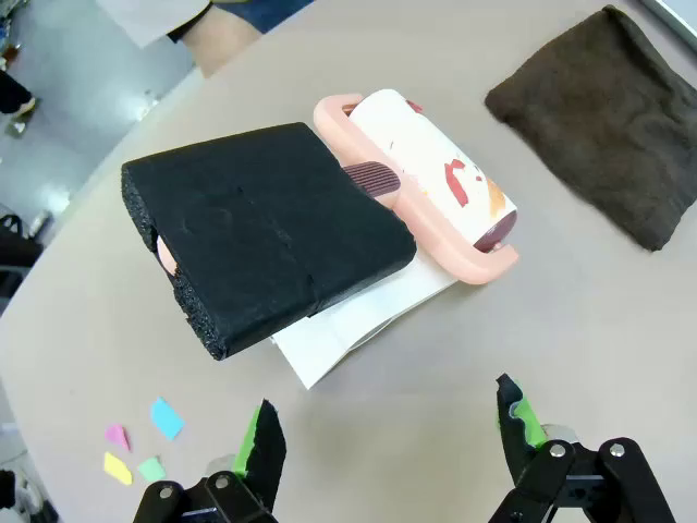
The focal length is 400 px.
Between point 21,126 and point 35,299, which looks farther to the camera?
point 21,126

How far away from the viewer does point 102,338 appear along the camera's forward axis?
0.901 ft

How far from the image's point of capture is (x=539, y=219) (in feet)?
0.76

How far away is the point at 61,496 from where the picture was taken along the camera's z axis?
0.26 meters

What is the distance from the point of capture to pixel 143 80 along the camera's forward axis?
119.0 cm

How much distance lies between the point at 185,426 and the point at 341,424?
0.373ft

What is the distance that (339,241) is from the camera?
0.431 feet

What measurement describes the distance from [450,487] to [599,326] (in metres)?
0.14

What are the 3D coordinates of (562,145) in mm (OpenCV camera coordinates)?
(142, -81, 228)

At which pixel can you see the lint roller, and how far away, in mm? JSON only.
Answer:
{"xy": [430, 180], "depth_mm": 186}

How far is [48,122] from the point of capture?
1.26 metres

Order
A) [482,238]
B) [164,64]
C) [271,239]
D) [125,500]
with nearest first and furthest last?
[271,239] → [482,238] → [125,500] → [164,64]

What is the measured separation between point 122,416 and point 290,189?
0.809ft

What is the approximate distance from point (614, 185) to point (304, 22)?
10.78 inches

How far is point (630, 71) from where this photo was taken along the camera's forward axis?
21.9cm

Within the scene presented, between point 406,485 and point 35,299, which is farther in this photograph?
point 35,299

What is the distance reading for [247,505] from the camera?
75 mm

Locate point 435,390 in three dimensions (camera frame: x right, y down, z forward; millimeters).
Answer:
(52, 74, 226)
